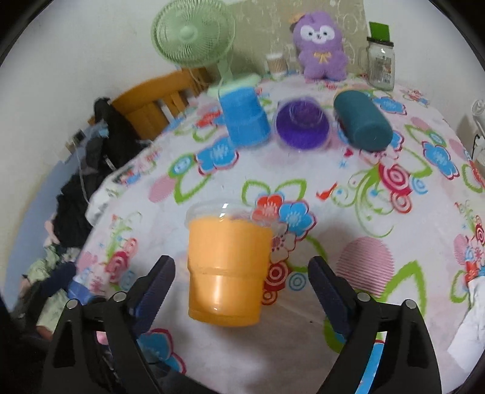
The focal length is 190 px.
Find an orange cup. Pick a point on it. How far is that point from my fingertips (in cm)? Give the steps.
Where the fingertips would meet: pixel (242, 259), depth ≈ 12.9 cm
Orange cup: pixel (229, 249), depth ≈ 11.1 cm
Forward = object depth − fingertip depth = 11.1 − 12.9 = -1.8 cm
Right of the fingertips ≈ -0.8 cm
Down from the fingertips ≈ -1.1 cm
Total distance = √(forward² + right² + down²) = √((-1.8)² + (-0.8)² + (-1.1)²) = 2.3 cm
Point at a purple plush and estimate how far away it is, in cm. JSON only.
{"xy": [330, 63], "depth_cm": 32.8}
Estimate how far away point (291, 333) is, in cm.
12.3
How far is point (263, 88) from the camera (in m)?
0.420
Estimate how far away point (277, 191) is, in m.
0.211
